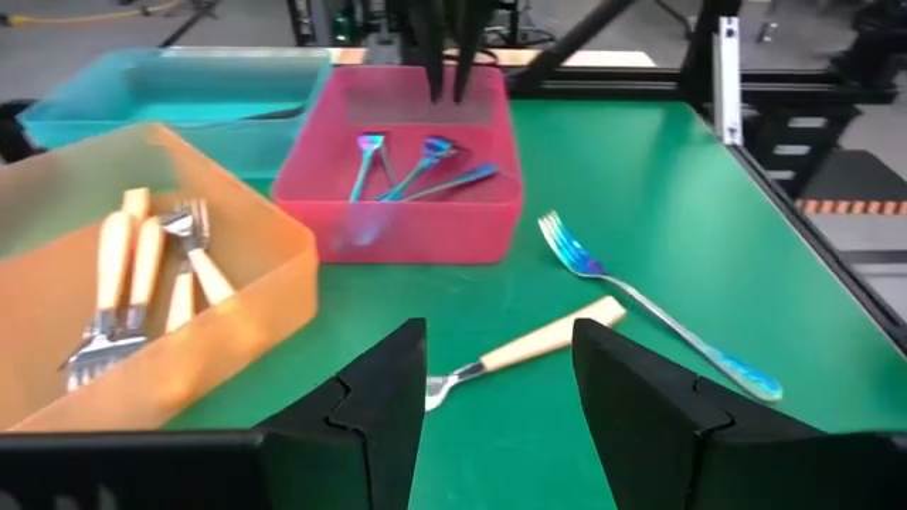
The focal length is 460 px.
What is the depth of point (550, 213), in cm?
42.9
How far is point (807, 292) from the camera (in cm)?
36.2
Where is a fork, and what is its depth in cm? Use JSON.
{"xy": [574, 257], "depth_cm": 37.9}
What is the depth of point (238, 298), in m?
0.259
